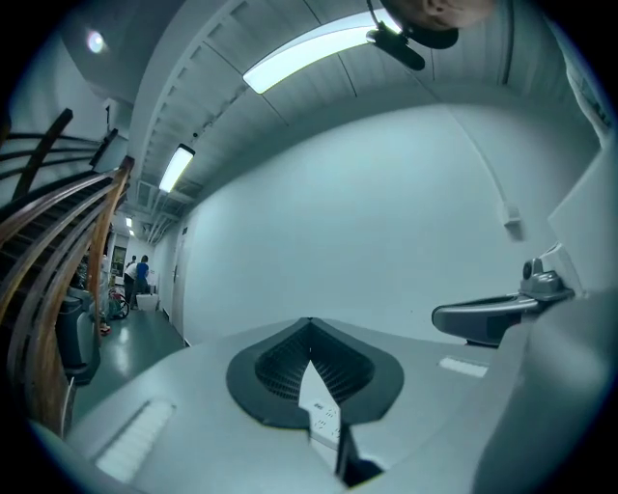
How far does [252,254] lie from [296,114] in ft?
4.52

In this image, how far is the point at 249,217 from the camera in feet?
3.77

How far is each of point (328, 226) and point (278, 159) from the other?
33.64 inches

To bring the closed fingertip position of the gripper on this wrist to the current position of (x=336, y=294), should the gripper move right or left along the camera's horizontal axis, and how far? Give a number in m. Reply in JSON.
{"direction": "right", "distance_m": 0.120}

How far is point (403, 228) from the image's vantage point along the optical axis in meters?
0.56

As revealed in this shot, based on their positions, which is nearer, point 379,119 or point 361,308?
point 361,308

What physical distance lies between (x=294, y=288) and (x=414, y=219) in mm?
678

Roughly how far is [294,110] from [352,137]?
0.77 m

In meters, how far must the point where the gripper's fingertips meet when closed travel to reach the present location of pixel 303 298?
0.66

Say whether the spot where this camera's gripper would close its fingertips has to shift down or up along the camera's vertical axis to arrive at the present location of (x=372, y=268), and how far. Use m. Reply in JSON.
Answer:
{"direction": "down", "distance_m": 0.047}

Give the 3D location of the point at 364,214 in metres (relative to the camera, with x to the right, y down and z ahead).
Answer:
(0.268, -0.150, 0.669)

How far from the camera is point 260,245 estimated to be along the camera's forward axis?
1.00 m

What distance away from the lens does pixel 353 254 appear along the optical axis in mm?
655

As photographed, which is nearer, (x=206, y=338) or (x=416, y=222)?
(x=416, y=222)

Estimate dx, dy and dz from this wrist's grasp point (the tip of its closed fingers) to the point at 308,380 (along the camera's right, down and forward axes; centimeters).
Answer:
(-1.0, 42.3, 29.3)

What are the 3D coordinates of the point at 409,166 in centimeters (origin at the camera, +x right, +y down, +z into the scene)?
(50.7, -40.0, 59.3)

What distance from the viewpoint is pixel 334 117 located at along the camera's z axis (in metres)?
0.95

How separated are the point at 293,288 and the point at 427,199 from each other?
0.80 metres

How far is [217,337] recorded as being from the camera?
1064 millimetres

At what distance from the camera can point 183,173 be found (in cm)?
183.1

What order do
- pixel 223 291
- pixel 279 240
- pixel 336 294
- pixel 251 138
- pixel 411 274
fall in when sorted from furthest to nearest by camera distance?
pixel 251 138
pixel 223 291
pixel 279 240
pixel 336 294
pixel 411 274

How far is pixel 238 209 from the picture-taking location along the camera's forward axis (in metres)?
1.29

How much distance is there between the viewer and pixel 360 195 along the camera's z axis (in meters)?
0.70

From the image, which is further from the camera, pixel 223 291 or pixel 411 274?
pixel 223 291

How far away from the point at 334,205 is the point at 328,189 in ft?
0.40

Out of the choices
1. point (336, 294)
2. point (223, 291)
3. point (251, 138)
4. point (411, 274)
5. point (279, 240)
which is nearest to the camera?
point (411, 274)

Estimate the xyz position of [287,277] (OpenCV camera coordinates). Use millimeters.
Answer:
(-124, 182, 815)
